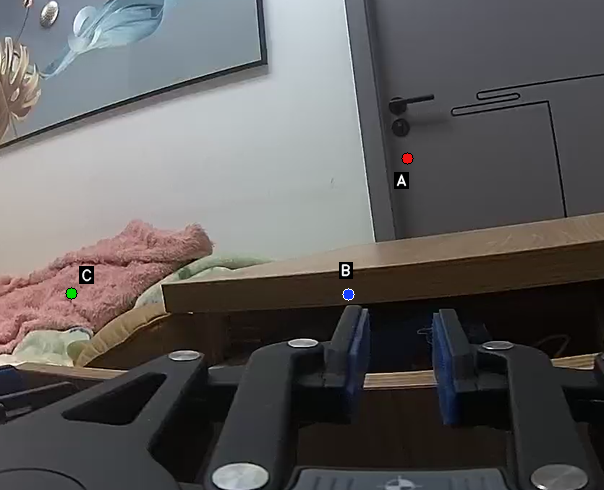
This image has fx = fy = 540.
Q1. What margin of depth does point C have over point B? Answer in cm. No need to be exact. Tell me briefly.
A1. Just about 83 cm.

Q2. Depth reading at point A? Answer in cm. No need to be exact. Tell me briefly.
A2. Estimated at 149 cm.

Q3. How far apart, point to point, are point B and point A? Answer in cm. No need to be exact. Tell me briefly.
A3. The distance is about 119 cm.

